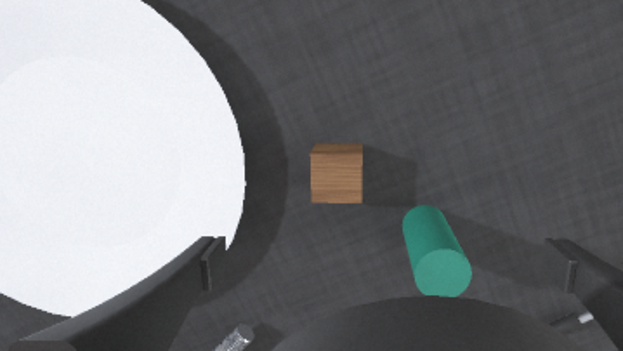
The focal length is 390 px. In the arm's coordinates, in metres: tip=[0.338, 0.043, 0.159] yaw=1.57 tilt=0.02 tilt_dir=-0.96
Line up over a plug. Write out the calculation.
Plug: pixel (571, 324)
Where the gripper would land: (371, 151)
Offset right in the picture ~ 0.151 m
Offset up in the picture ~ -0.128 m
Picture right, in the arm's axes = (cos(yaw), sin(yaw)) = (cos(1.57), sin(1.57)) = (0.001, 1.000)
Picture up, in the arm's axes = (-sin(yaw), cos(yaw)) = (-1.000, 0.001)
Move = offset right * picture right + offset up * picture up = 0.151 * (0.001, 1.000) + (-0.128) * (-1.000, 0.001) = (0.128, 0.151) m
Target = tip + move = (0.338, 0.043) + (0.128, 0.151) = (0.466, 0.194) m
Distance to move = sqrt(0.128**2 + 0.151**2) = 0.198 m
Lined up already (within 0.02 m)? 0.198 >= 0.02, so no
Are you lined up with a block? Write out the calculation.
Block: pixel (337, 172)
Where the gripper would land: (371, 151)
Offset right in the picture ~ -0.022 m
Offset up in the picture ~ -0.007 m
Picture right, in the arm's axes = (cos(yaw), sin(yaw)) = (cos(1.57), sin(1.57)) = (0.001, 1.000)
Picture up, in the arm's axes = (-sin(yaw), cos(yaw)) = (-1.000, 0.001)
Move = offset right * picture right + offset up * picture up = -0.022 * (0.001, 1.000) + (-0.007) * (-1.000, 0.001) = (0.007, -0.022) m
Target = tip + move = (0.338, 0.043) + (0.007, -0.022) = (0.345, 0.021) m
Distance to move = sqrt(0.007**2 + (-0.022)**2) = 0.023 m
Lined up (within 0.02 m)? 0.023 >= 0.02, so no
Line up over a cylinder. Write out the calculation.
Cylinder: pixel (434, 252)
Where the gripper would land: (371, 151)
Offset right in the picture ~ 0.033 m
Offset up in the picture ~ -0.041 m
Picture right, in the arm's axes = (cos(yaw), sin(yaw)) = (cos(1.57), sin(1.57)) = (0.001, 1.000)
Picture up, in the arm's axes = (-sin(yaw), cos(yaw)) = (-1.000, 0.001)
Move = offset right * picture right + offset up * picture up = 0.033 * (0.001, 1.000) + (-0.041) * (-1.000, 0.001) = (0.041, 0.033) m
Target = tip + move = (0.338, 0.043) + (0.041, 0.033) = (0.379, 0.076) m
Distance to move = sqrt(0.041**2 + 0.033**2) = 0.053 m
Lined up already (within 0.02 m)? 0.053 >= 0.02, so no
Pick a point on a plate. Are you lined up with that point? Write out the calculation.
Plate: pixel (63, 136)
Where the gripper would land: (371, 151)
Offset right in the picture ~ -0.211 m
Offset up in the picture ~ 0.010 m
Picture right, in the arm's axes = (cos(yaw), sin(yaw)) = (cos(1.57), sin(1.57)) = (0.001, 1.000)
Picture up, in the arm's axes = (-sin(yaw), cos(yaw)) = (-1.000, 0.001)
Move = offset right * picture right + offset up * picture up = -0.211 * (0.001, 1.000) + 0.010 * (-1.000, 0.001) = (-0.010, -0.211) m
Target = tip + move = (0.338, 0.043) + (-0.010, -0.211) = (0.328, -0.168) m
Distance to move = sqrt((-0.010)**2 + (-0.211)**2) = 0.211 m
Lined up (within 0.02 m)? 0.211 >= 0.02, so no
